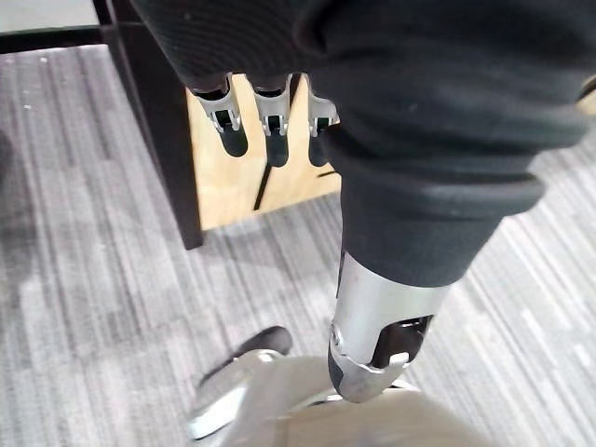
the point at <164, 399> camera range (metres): 0.583
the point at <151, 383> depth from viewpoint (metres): 0.588
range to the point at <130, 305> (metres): 0.623
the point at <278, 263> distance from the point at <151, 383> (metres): 0.371
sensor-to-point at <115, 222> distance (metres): 0.672
